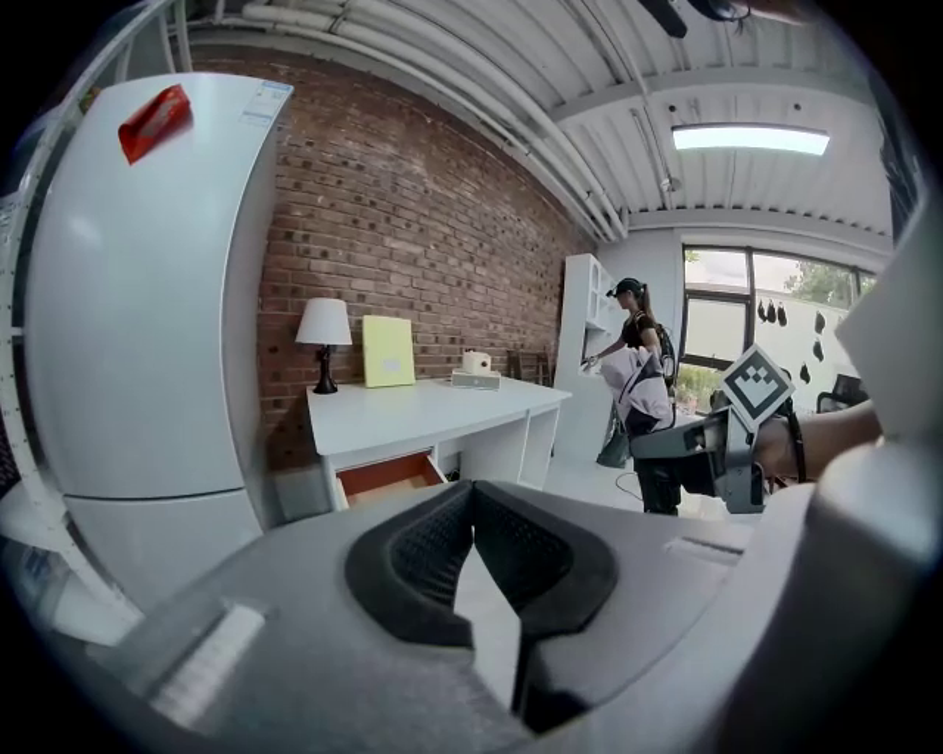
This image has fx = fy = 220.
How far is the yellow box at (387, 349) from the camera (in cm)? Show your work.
Actual span ~ 21.7 cm
Edges: (365, 351), (412, 348)
Span in pixels = sqrt((412 - 365)**2 + (351 - 348)**2) = 47 px
Depth = focal length * actual span / span in pixels = 220 * 21.7 / 47 = 101.6 cm
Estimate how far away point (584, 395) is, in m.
1.858
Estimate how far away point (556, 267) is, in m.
1.939
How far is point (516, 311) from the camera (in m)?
1.651
